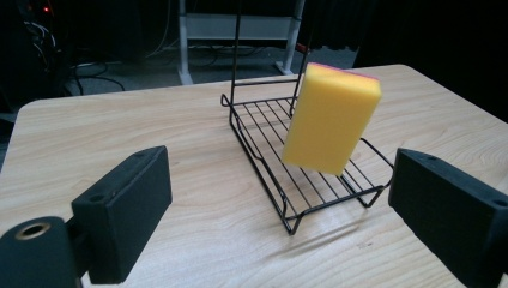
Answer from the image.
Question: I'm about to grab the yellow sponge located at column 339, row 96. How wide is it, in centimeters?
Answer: Roughly 6.7 cm.

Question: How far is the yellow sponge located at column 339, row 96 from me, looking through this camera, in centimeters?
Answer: It's 23.0 cm away.

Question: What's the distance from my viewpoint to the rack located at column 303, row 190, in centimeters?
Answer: The rack located at column 303, row 190 sits about 31.8 cm away.

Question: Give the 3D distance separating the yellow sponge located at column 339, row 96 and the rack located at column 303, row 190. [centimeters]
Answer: 13.3 cm or so.

